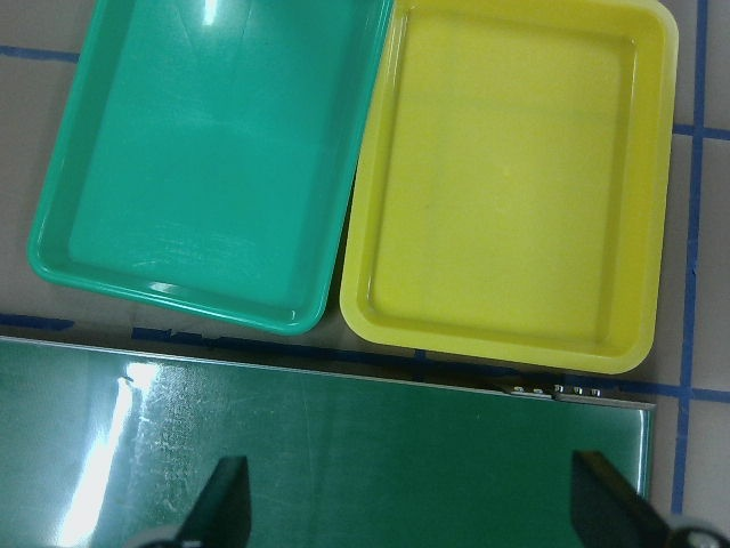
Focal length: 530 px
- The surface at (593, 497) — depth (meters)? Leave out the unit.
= 0.130
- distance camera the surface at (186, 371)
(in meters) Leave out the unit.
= 0.385
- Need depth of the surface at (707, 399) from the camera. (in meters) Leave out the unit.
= 0.462
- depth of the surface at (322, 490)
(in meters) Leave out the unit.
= 0.381
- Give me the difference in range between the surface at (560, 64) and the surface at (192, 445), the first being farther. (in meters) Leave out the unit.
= 0.099
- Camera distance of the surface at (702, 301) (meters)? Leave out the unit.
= 0.468
